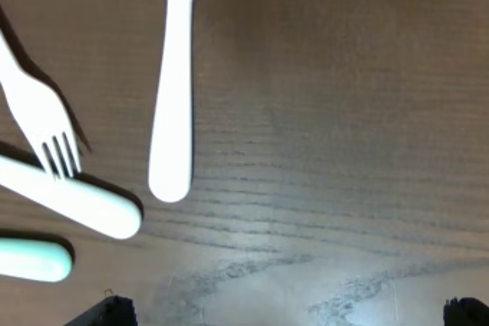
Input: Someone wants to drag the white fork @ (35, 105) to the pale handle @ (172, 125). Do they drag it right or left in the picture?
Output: Right.
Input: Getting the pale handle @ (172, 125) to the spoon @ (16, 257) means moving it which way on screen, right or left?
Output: Left.
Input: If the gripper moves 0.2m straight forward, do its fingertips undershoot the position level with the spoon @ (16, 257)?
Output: No.
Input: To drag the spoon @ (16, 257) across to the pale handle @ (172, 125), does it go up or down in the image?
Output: Up.
